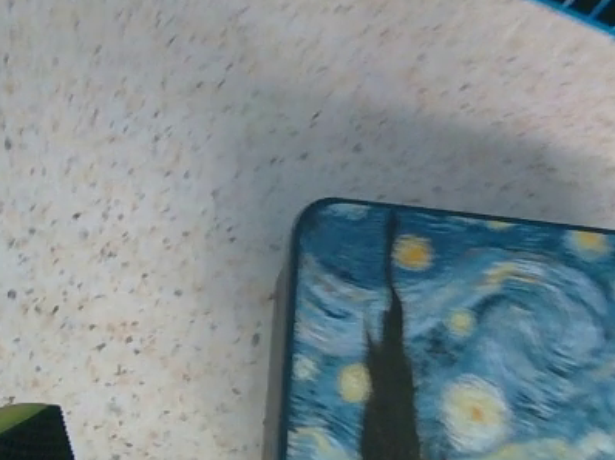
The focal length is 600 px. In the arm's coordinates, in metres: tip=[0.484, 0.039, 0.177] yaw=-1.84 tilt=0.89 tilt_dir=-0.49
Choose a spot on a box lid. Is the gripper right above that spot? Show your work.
Box lid: pixel (506, 389)
Where the gripper would land: (277, 449)
Gap right in the image ≈ 0.073 m
Gap up in the image ≈ 0.019 m
Image right, in the arm's axes = (cos(yaw), sin(yaw)) = (cos(-1.84), sin(-1.84)) = (-0.266, -0.964)
Image up, in the arm's axes = (-sin(yaw), cos(yaw)) = (0.964, -0.266)
Move = gap right × image right + gap up × image up = 0.073 × (-0.266, -0.964) + 0.019 × (0.964, -0.266) = (-0.001, -0.075) m
New position = tip + move = (0.484, 0.039) + (-0.001, -0.075) = (0.483, -0.036) m
Length of the move = √((-0.001)² + (-0.075)²) = 0.075 m
Lined up (within 0.02 m)? 0.075 ≥ 0.02, so no
